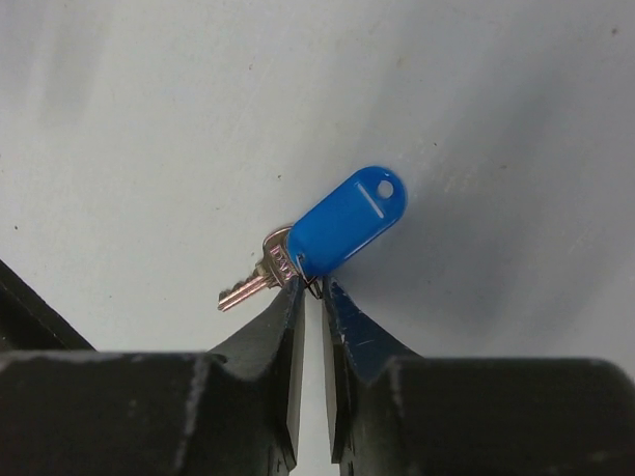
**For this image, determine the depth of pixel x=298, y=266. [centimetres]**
15.4 centimetres

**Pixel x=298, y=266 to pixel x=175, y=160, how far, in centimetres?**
7.3 centimetres

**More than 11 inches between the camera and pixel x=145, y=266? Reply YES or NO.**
NO

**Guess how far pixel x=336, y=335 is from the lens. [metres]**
0.091 metres

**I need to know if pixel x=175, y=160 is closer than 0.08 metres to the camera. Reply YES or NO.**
NO

